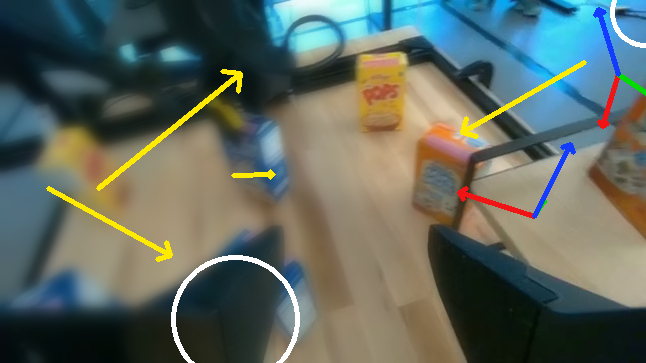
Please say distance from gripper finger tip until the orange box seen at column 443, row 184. 0.301 m.
